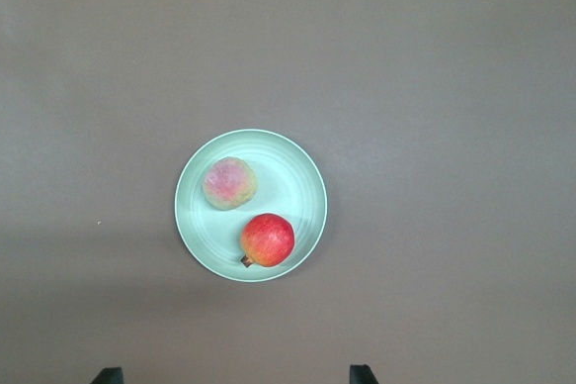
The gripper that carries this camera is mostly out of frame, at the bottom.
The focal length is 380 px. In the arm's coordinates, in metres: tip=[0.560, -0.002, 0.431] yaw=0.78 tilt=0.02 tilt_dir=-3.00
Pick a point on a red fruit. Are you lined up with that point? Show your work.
Red fruit: at (267, 238)
Where the gripper would land: (256, 250)
Gap right in the image ≈ 0.014 m
Gap up in the image ≈ 0.017 m
Image right, in the arm's axes = (cos(yaw), sin(yaw)) = (cos(0.78), sin(0.78)) = (0.711, 0.703)
Image up, in the arm's axes = (-sin(yaw), cos(yaw)) = (-0.703, 0.711)
Move = gap right * image right + gap up * image up = 0.014 * (0.711, 0.703) + 0.017 * (-0.703, 0.711) = (-0.002, 0.022) m
Target = tip + move = (0.560, -0.002) + (-0.002, 0.022) = (0.558, 0.020) m
Distance to move = sqrt((-0.002)^2 + 0.022^2) = 0.022 m
Lined up (within 0.02 m)? 0.022 >= 0.02, so no
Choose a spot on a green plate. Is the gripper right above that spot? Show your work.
Green plate: at (291, 190)
Where the gripper would land: (256, 250)
Gap right in the image ≈ 0.052 m
Gap up in the image ≈ 0.082 m
Image right, in the arm's axes = (cos(yaw), sin(yaw)) = (cos(0.78), sin(0.78)) = (0.711, 0.703)
Image up, in the arm's axes = (-sin(yaw), cos(yaw)) = (-0.703, 0.711)
Move = gap right * image right + gap up * image up = 0.052 * (0.711, 0.703) + 0.082 * (-0.703, 0.711) = (-0.021, 0.095) m
Target = tip + move = (0.560, -0.002) + (-0.021, 0.095) = (0.539, 0.093) m
Distance to move = sqrt((-0.021)^2 + 0.095^2) = 0.097 m
Lined up (within 0.02 m)? 0.097 >= 0.02, so no
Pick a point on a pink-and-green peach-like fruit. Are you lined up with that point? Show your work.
Pink-and-green peach-like fruit: at (230, 183)
Where the gripper would land: (256, 250)
Gap right in the image ≈ -0.034 m
Gap up in the image ≈ 0.092 m
Image right, in the arm's axes = (cos(yaw), sin(yaw)) = (cos(0.78), sin(0.78)) = (0.711, 0.703)
Image up, in the arm's axes = (-sin(yaw), cos(yaw)) = (-0.703, 0.711)
Move = gap right * image right + gap up * image up = -0.034 * (0.711, 0.703) + 0.092 * (-0.703, 0.711) = (-0.089, 0.042) m
Target = tip + move = (0.560, -0.002) + (-0.089, 0.042) = (0.471, 0.040) m
Distance to move = sqrt((-0.089)^2 + 0.042^2) = 0.098 m
Lined up (within 0.02 m)? 0.098 >= 0.02, so no
